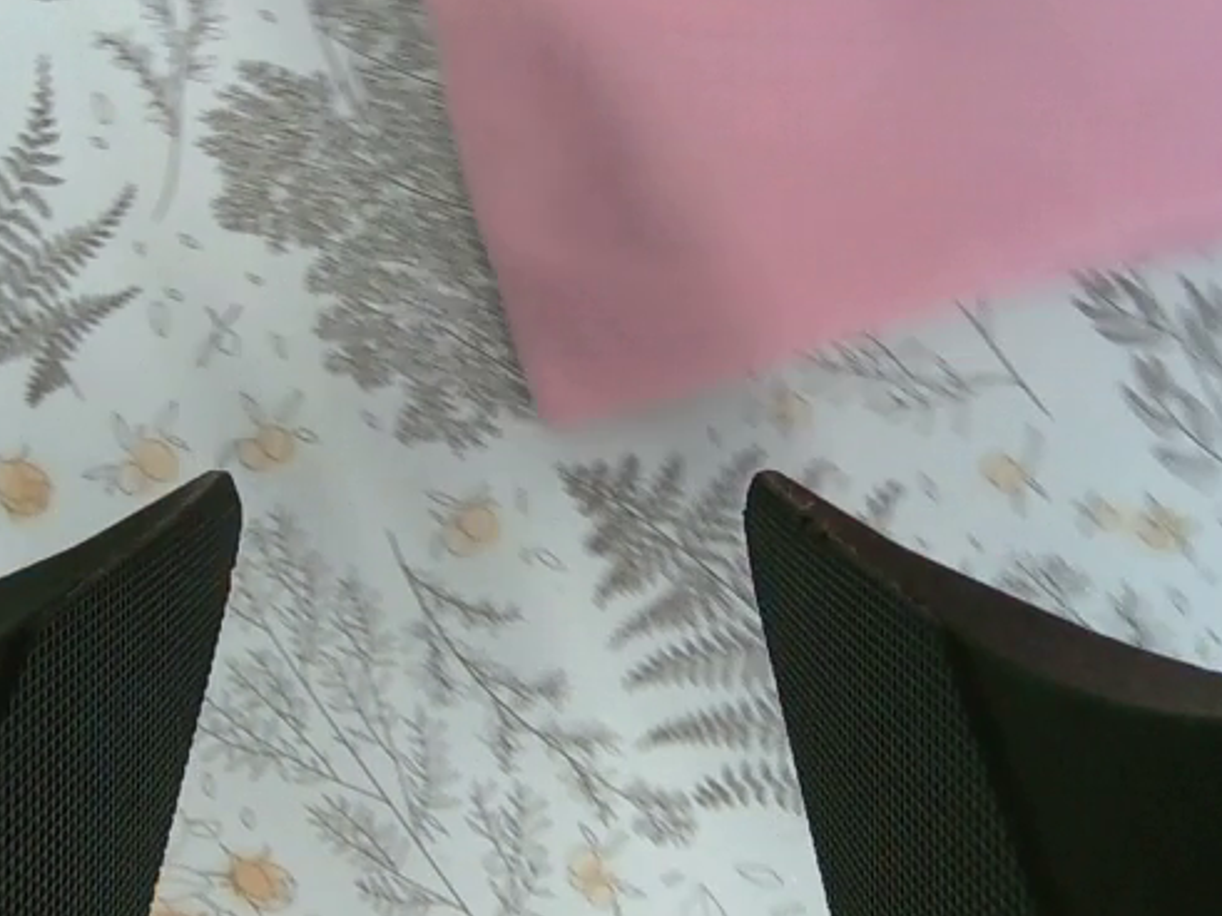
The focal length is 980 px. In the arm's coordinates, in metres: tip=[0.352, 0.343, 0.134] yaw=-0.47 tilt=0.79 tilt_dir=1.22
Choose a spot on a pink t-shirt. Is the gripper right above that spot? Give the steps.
Pink t-shirt: at (827, 48)
Where the gripper would land: (546, 401)
Gap right in the picture ≈ 0.069 m
Gap up in the picture ≈ 0.088 m
Picture right, in the arm's axes = (cos(yaw), sin(yaw)) = (cos(-0.47), sin(-0.47)) = (0.892, -0.453)
Picture up, in the arm's axes = (-sin(yaw), cos(yaw)) = (0.453, 0.892)
Move = gap right * picture right + gap up * picture up = 0.069 * (0.892, -0.453) + 0.088 * (0.453, 0.892) = (0.101, 0.047) m
Goal = tip + move = (0.352, 0.343) + (0.101, 0.047) = (0.453, 0.390) m
Length of the move = sqrt(0.101^2 + 0.047^2) = 0.111 m
Lined up (within 0.02 m)? 0.111 >= 0.02, so no
